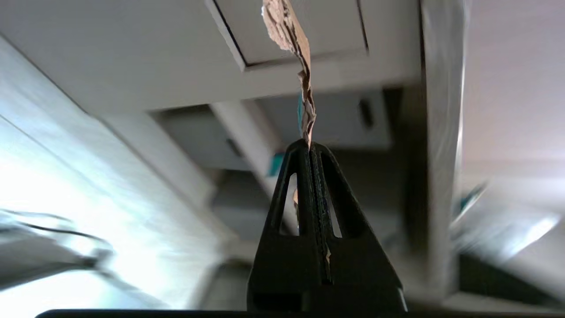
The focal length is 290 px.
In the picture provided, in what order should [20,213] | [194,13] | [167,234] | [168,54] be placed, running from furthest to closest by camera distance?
1. [167,234]
2. [20,213]
3. [168,54]
4. [194,13]

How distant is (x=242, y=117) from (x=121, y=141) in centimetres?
42.1

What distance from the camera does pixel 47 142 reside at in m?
0.66

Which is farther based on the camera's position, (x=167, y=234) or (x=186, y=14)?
(x=167, y=234)

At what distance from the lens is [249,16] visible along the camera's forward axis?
0.38 metres

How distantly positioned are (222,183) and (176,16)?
29.82 inches

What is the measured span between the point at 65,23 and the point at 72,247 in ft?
1.71

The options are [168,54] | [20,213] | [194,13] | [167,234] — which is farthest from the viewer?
[167,234]

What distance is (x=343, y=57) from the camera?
0.36 metres

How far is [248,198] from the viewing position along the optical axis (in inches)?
40.23

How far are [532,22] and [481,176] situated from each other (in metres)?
0.54

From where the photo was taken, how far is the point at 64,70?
0.60 meters

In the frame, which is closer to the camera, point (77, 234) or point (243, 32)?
point (243, 32)

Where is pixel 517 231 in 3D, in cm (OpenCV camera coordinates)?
(85.2, 25.2, 103.3)

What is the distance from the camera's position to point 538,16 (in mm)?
617

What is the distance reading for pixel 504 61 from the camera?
706 mm

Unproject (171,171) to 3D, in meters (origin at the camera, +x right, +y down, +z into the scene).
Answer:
(-0.360, 0.027, 0.912)

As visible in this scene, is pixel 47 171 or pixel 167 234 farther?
pixel 167 234

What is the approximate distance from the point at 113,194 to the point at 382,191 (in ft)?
2.50

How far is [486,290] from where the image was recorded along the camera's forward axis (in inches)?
34.22

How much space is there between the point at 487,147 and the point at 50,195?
1.23 metres

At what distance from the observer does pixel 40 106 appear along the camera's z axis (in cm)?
64.1

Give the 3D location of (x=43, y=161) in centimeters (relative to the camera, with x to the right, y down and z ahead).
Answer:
(-55.4, -0.3, 65.2)
